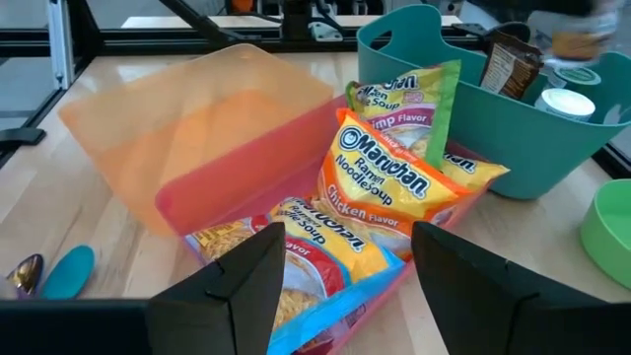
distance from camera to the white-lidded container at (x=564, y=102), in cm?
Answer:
29.4 cm
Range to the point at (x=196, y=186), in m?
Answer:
0.283 m
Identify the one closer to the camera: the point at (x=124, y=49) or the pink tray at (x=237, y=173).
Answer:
the pink tray at (x=237, y=173)
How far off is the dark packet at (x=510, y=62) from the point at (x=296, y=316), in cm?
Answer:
37.3 cm
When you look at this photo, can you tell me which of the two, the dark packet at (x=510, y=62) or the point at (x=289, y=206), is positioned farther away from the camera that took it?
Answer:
the dark packet at (x=510, y=62)
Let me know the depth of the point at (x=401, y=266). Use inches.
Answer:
8.9 in
